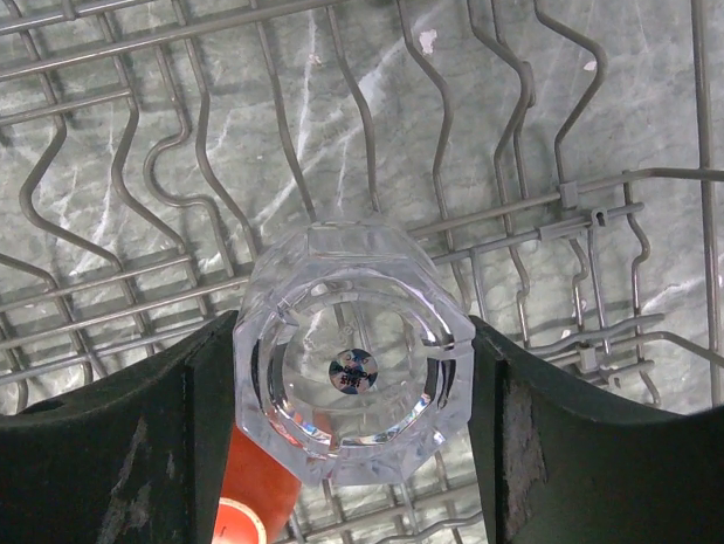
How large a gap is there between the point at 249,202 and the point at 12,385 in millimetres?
137

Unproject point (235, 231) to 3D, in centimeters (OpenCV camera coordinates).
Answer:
(-5.6, -1.8, 20.6)

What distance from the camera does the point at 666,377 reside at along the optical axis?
0.810ft

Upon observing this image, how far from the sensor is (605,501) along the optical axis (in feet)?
0.215

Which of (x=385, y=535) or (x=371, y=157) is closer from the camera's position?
(x=371, y=157)

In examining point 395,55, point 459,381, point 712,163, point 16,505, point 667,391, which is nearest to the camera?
point 16,505

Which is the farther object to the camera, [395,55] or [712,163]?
[712,163]

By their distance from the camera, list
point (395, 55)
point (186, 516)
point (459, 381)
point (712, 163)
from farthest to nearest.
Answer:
point (712, 163) > point (395, 55) > point (459, 381) > point (186, 516)

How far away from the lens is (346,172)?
0.205m

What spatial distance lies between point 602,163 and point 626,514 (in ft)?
0.631

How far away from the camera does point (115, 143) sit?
193mm

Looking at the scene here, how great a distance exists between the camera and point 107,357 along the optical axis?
0.697 feet

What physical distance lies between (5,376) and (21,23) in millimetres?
149

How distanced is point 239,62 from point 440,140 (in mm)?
92

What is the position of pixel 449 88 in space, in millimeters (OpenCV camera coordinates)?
(39, -81, 201)

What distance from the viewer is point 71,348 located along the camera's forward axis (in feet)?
0.689

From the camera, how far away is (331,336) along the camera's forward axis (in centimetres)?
12.4

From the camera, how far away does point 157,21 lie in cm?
18.4

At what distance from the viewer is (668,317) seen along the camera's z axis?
0.239m

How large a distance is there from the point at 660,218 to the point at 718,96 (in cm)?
6.3

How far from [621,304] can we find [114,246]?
0.246 m

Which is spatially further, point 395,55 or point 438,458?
point 438,458

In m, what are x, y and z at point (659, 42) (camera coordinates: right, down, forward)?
(0.137, -0.106, 0.207)
